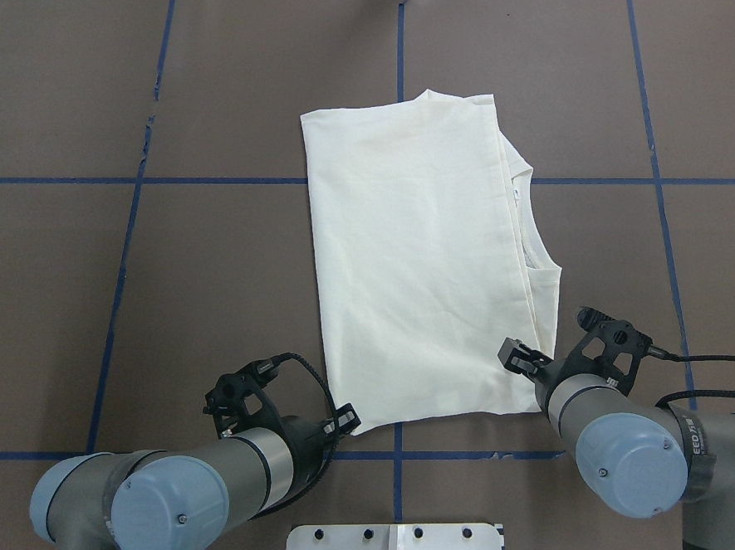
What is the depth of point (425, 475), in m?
0.747
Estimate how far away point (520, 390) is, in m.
0.773
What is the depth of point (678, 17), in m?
1.020
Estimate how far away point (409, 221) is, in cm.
86.8
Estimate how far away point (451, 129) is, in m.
0.925
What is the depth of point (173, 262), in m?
0.850
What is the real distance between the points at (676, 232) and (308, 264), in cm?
54.9
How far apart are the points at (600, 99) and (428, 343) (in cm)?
50.0
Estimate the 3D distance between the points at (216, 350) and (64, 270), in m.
0.259
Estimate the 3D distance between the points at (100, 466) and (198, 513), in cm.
12.6
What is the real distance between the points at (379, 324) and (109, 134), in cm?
53.9
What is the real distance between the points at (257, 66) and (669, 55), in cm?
69.7
